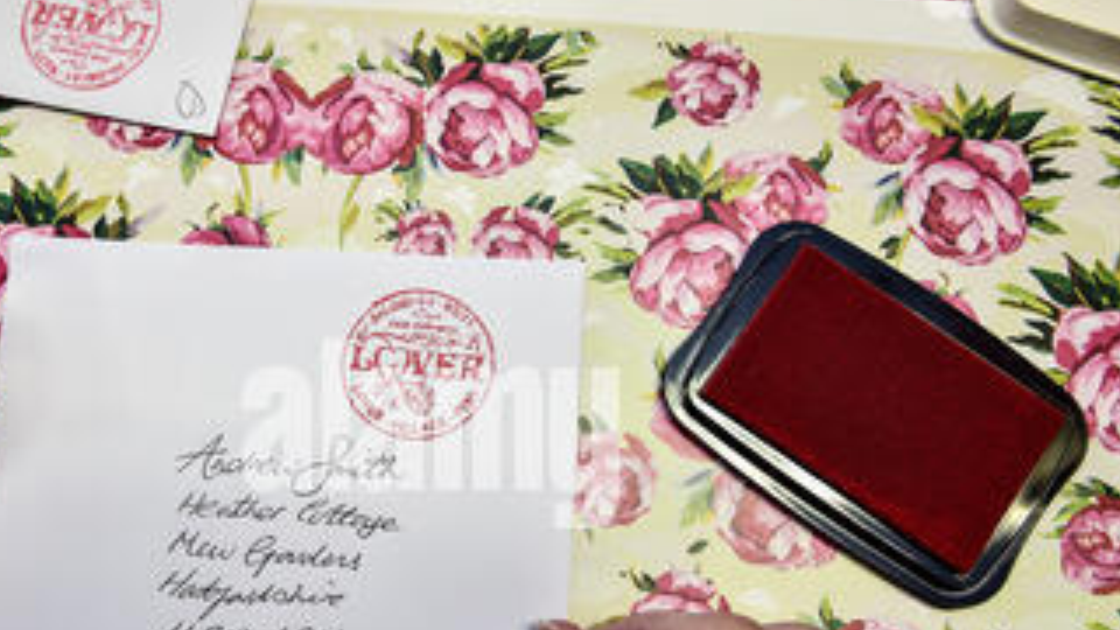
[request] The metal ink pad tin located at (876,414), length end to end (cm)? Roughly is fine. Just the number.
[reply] 10
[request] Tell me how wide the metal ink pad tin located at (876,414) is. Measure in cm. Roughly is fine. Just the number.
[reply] 7
